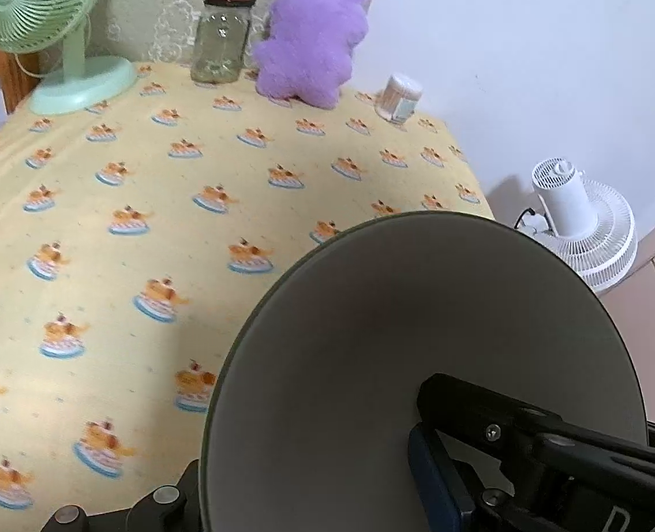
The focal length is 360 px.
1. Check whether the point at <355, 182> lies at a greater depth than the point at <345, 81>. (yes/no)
No
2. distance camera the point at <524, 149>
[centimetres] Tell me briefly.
67.7cm from the camera.
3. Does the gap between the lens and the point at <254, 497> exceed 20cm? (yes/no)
No
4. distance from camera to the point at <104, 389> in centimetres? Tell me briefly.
Roughly 19.4cm from the viewpoint.
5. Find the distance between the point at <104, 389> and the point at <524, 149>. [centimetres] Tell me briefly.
Somewhere around 83.6cm.
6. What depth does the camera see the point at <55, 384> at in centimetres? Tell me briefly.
Looks like 18.2cm.
